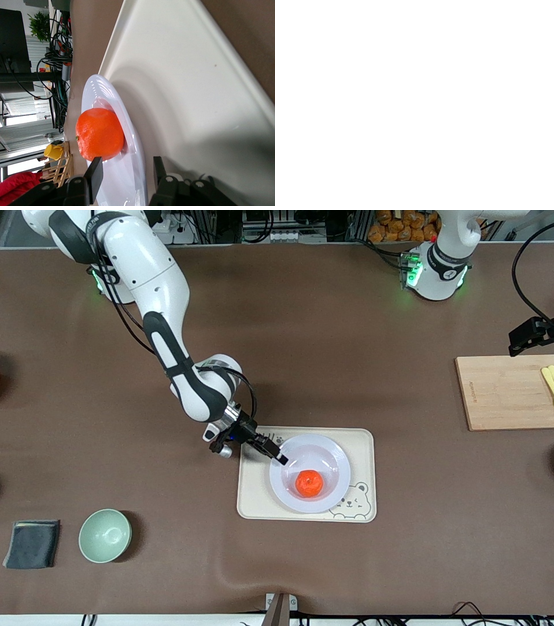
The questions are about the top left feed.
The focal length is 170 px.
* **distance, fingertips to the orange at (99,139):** 61 mm
